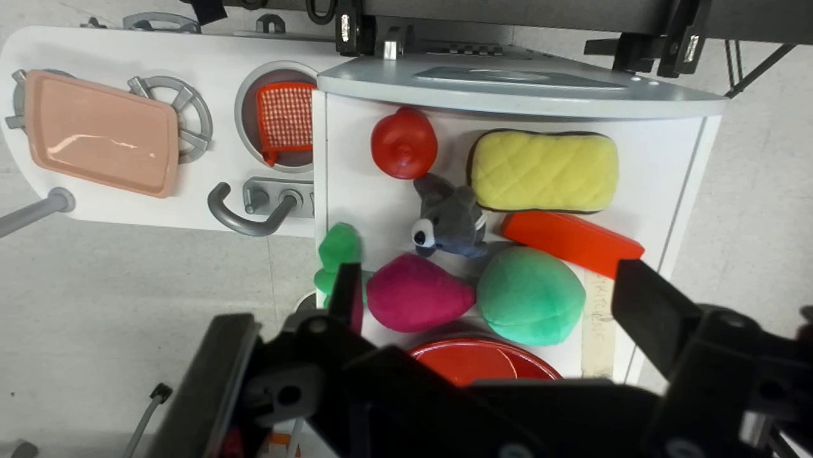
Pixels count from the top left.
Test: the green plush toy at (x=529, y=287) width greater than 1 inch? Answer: yes
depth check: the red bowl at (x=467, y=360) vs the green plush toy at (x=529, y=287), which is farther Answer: Probably the red bowl.
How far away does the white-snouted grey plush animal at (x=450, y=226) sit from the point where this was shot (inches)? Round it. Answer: I'd estimate 11 inches.
